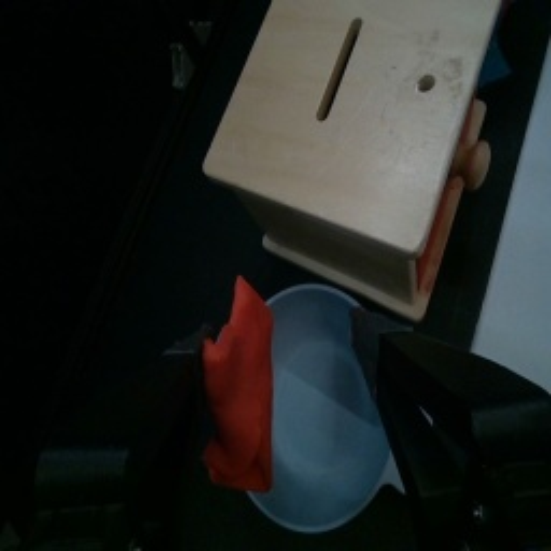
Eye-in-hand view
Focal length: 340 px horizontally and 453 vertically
Prompt: I'm trying to tell which is farther from the camera, the bowl at (326, 431) or the tan wooden block at (345, 130).
Response: the bowl

Prompt: How far is the spot at (530, 300) from me, looking through this camera?
Response: 0.247 metres

Prompt: Relative to the camera, is the spot at (530, 128) farther off than the spot at (168, 158)?
Response: no

Prompt: The spot at (224, 22) and the spot at (442, 509): which of them is farther from the lens?
Response: the spot at (224, 22)

Prompt: The spot at (315, 468) or the spot at (220, 203): which one is nearer the camera?
Response: the spot at (315, 468)

